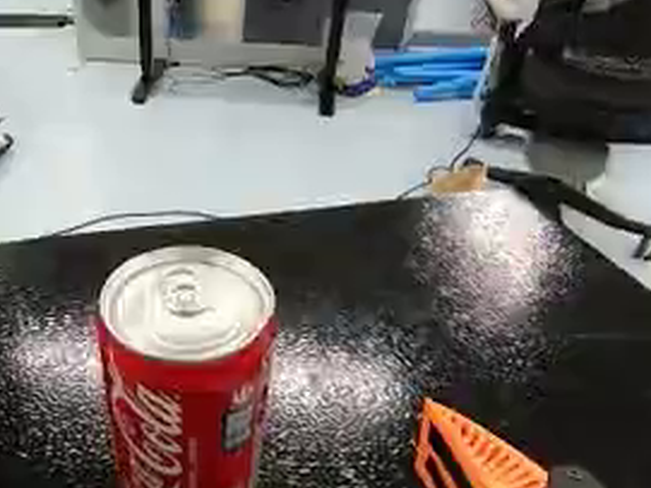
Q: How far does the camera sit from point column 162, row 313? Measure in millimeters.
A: 169 mm
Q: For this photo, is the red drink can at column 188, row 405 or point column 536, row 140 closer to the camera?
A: the red drink can at column 188, row 405
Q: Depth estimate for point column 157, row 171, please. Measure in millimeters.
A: 2106 mm
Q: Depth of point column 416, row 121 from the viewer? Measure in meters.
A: 2.795 m
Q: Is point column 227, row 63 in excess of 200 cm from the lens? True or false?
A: true
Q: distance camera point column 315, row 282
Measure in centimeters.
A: 36.5 cm
